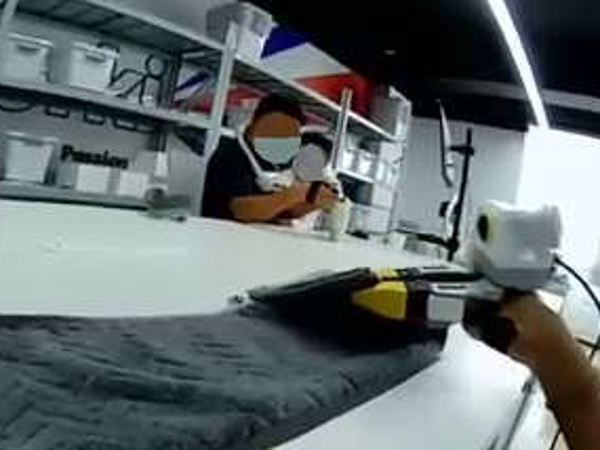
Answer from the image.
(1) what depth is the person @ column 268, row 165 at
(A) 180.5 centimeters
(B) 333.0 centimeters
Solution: A
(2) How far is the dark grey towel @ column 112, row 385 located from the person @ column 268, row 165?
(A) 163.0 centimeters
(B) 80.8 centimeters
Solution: A
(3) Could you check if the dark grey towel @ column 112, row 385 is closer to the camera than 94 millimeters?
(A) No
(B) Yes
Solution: A
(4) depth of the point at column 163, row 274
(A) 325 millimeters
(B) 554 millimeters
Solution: B
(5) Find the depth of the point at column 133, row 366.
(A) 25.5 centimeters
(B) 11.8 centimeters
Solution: A
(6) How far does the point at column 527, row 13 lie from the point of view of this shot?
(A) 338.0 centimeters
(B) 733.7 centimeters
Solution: A
